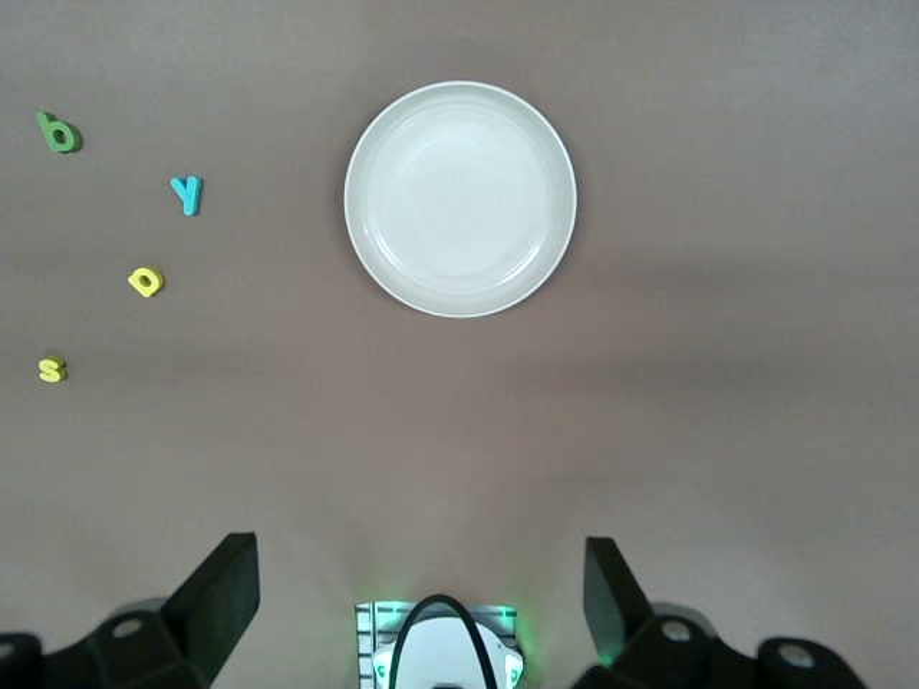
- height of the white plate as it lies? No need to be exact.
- 2 centimeters
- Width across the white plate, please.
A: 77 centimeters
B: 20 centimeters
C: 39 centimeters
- B
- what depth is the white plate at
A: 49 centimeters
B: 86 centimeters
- A
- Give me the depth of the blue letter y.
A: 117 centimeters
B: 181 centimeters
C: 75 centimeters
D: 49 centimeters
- D
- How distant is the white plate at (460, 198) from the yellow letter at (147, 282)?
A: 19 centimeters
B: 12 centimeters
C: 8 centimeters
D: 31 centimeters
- D
